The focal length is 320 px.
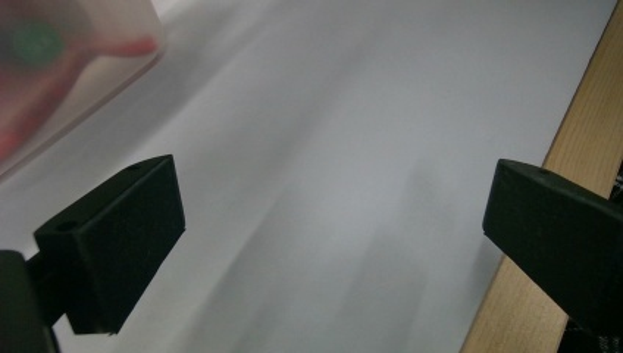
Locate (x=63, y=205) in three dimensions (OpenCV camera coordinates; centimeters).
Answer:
(-11.0, 1.3, 14.1)

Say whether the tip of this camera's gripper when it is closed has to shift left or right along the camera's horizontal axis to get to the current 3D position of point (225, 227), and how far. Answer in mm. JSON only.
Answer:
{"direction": "left", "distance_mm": 45}

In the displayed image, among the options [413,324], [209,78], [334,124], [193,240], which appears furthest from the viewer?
[209,78]

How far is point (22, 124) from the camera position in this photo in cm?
14.0

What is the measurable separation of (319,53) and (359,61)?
0.073ft

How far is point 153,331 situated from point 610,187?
0.603 ft

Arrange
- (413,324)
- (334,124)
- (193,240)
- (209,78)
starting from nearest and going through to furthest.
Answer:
(413,324) < (193,240) < (334,124) < (209,78)

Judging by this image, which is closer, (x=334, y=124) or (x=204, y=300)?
(x=204, y=300)

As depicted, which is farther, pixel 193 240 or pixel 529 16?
pixel 529 16

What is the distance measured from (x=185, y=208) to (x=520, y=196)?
0.394ft

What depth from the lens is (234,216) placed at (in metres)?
0.13

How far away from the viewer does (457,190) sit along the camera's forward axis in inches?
5.13

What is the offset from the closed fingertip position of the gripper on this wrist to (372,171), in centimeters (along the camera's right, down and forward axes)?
(1.6, -0.4, 2.6)

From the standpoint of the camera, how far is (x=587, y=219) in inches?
2.46

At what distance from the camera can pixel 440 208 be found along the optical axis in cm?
12.7

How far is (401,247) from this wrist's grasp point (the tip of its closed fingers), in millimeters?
36

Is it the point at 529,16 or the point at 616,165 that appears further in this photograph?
the point at 529,16

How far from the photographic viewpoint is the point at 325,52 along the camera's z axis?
17.5cm

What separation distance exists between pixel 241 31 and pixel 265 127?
74mm

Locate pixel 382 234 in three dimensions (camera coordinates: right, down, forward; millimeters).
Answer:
(28, 22, 124)

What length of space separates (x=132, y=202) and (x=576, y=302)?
0.313 feet

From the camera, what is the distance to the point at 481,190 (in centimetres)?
13.0

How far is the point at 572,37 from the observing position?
16.6 centimetres

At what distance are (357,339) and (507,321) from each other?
0.165 feet

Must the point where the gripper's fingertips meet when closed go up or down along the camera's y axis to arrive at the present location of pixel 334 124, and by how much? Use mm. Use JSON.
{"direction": "up", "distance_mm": 27}

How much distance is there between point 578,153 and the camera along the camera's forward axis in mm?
134

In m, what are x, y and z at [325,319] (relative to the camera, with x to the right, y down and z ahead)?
(0.005, 0.050, 0.111)
